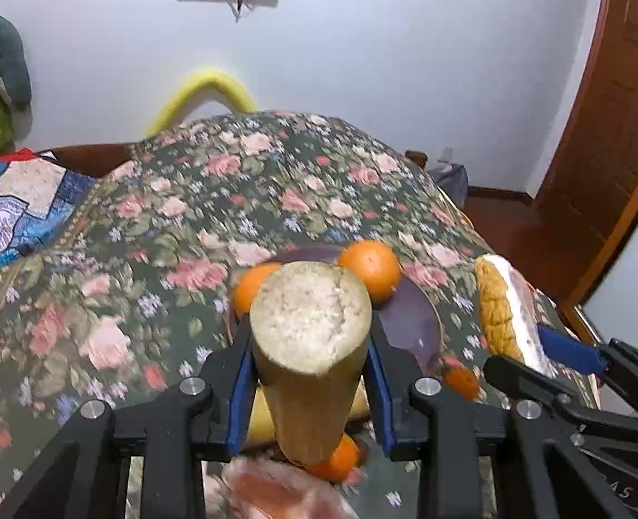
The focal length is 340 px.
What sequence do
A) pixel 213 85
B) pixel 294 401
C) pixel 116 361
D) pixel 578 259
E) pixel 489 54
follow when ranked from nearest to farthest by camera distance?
pixel 294 401 < pixel 116 361 < pixel 213 85 < pixel 489 54 < pixel 578 259

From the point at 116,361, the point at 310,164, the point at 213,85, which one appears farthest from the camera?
the point at 213,85

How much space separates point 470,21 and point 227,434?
6.057ft

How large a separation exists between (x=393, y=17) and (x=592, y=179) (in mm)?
1483

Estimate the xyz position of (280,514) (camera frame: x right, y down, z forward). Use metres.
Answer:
(-0.023, 0.160, 0.169)

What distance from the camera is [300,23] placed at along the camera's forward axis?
3.792ft

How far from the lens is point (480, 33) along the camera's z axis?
129.8cm

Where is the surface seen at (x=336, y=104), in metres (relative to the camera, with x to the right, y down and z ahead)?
(0.083, -0.704, 1.446)

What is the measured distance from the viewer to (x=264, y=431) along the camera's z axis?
192 millimetres

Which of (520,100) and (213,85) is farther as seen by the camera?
(520,100)

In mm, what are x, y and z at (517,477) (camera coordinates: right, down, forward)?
(40, 45, 51)

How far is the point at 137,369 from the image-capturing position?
227 millimetres

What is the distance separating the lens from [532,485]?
0.04 meters

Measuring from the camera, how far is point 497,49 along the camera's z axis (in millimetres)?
1369

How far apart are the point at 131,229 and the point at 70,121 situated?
4.144 feet

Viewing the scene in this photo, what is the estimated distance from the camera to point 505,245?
5.565 feet

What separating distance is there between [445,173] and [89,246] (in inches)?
60.10

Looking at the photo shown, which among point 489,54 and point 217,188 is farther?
point 489,54

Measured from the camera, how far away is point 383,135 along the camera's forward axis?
160.9 cm

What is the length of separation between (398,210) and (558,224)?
6.409 feet

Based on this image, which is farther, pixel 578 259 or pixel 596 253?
pixel 578 259

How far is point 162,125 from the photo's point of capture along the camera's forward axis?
1.27 m

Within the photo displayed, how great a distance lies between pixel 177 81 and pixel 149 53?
0.591ft
